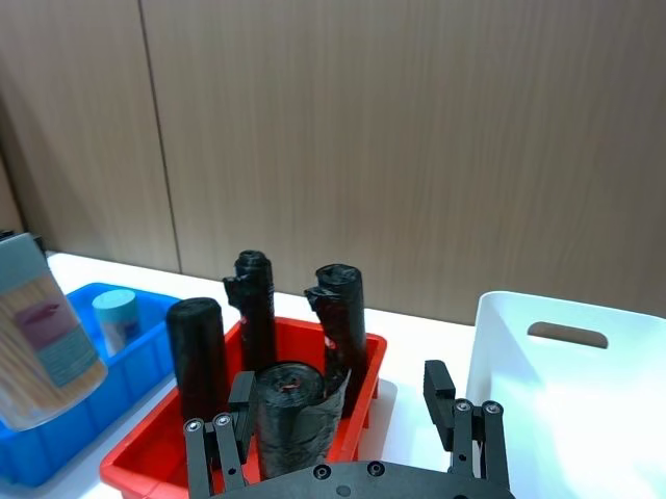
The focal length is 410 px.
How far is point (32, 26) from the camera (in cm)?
66.7
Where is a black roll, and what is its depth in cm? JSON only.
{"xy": [195, 317], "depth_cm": 32.0}
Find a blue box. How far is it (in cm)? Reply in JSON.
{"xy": [35, 452], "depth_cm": 34.6}
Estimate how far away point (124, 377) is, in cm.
43.1
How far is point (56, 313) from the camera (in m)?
0.187
